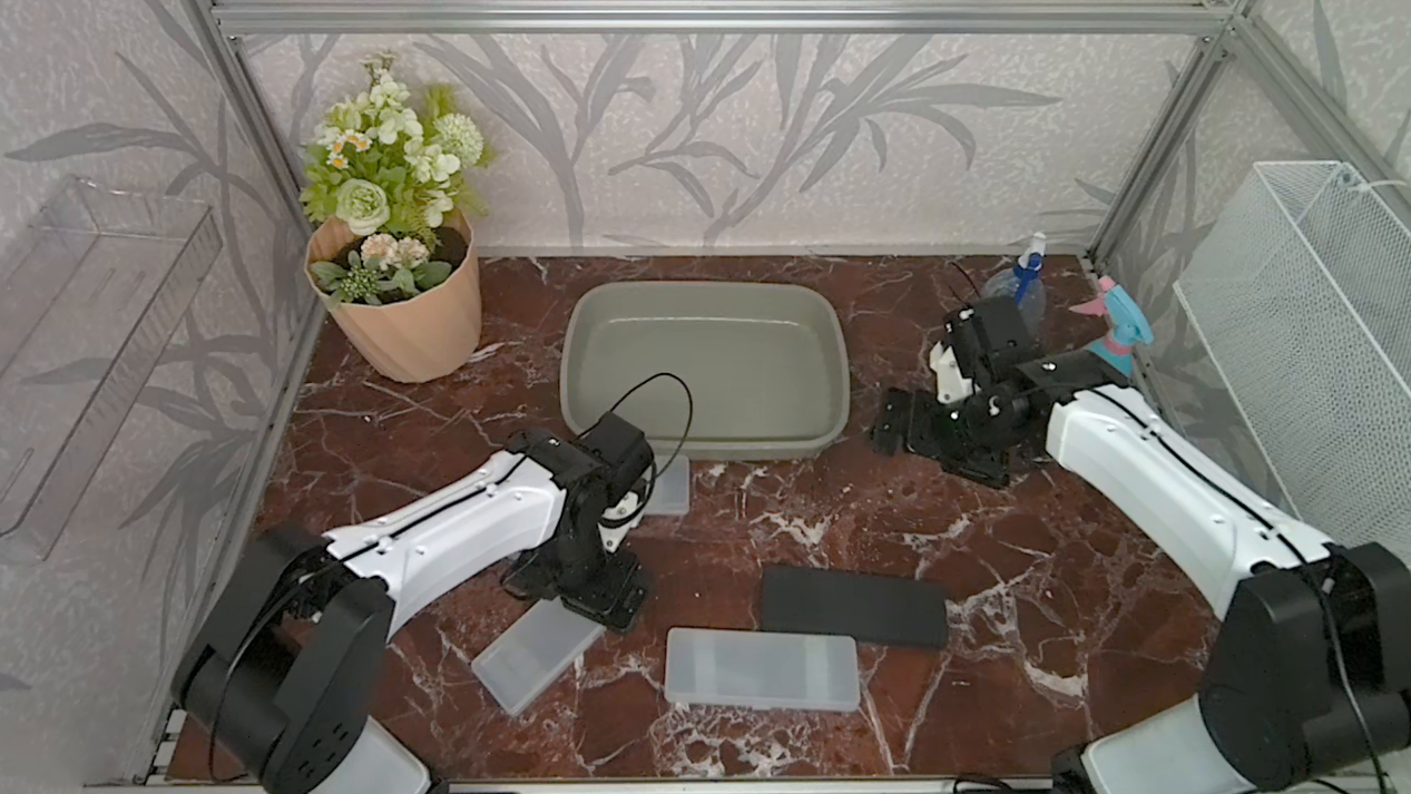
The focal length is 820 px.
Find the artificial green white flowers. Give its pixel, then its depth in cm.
(386, 172), 91.9 cm
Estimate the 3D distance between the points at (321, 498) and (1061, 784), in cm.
82.0
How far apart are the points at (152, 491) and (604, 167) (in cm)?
67.3
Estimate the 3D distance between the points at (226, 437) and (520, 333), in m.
0.388
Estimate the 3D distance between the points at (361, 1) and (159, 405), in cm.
51.3
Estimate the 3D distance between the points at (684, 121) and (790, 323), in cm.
31.1
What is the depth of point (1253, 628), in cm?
44.0
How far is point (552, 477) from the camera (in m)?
0.620
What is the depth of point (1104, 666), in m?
0.858
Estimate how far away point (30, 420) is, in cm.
72.7
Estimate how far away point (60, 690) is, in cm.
76.0
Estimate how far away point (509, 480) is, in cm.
59.7
